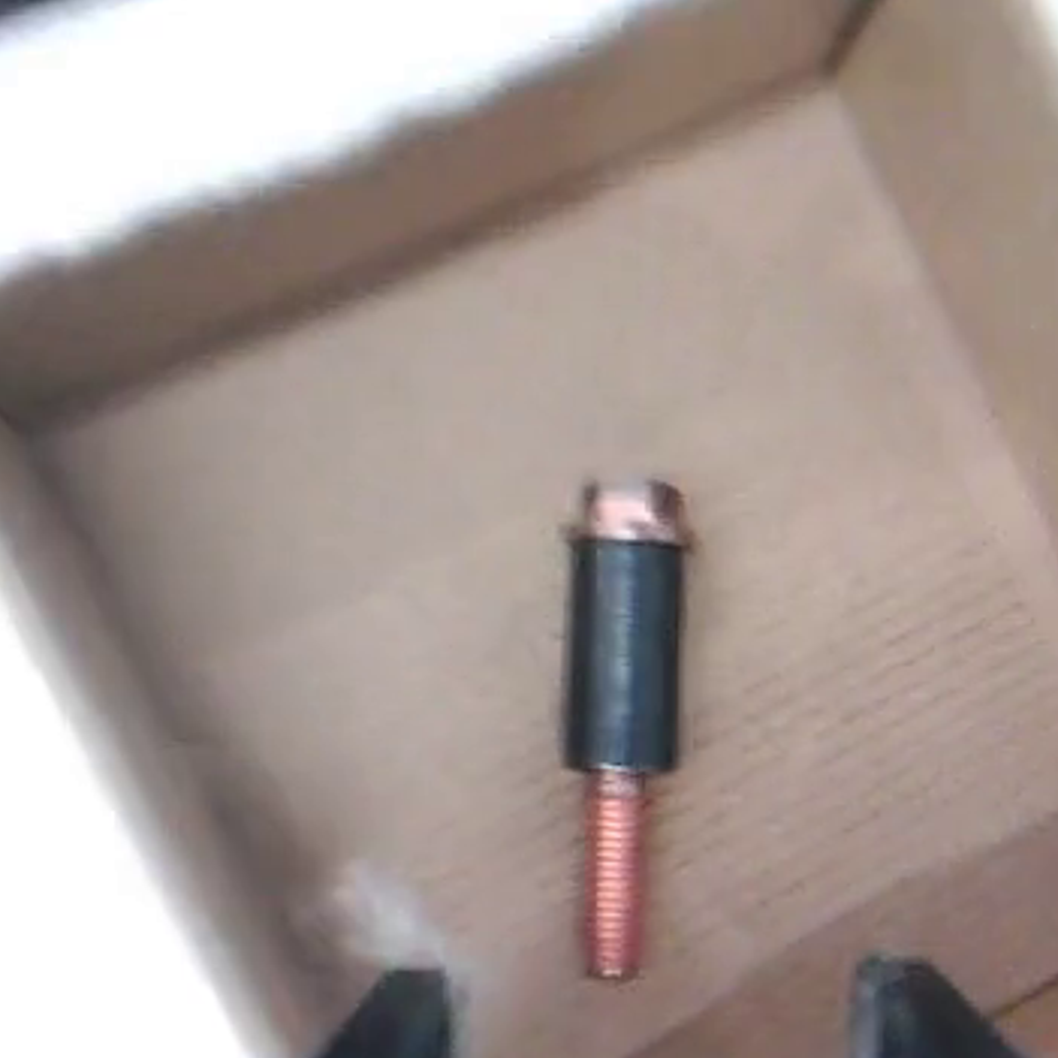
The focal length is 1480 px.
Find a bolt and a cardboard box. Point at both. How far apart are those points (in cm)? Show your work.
Bolt: at (628, 535), depth: about 26.8 cm
Cardboard box: at (788, 254), depth: about 29.0 cm
Gap across the image: about 6.4 cm
Depth gap = 29.0 - 26.8 = 2.2 cm
Total distance = sqrt(gap across the image^2 + depth gap^2) = sqrt(6.4^2 + 2.2^2) = 6.8 cm
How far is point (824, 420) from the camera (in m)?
0.29
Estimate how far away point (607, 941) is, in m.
0.27
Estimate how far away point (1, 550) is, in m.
0.26
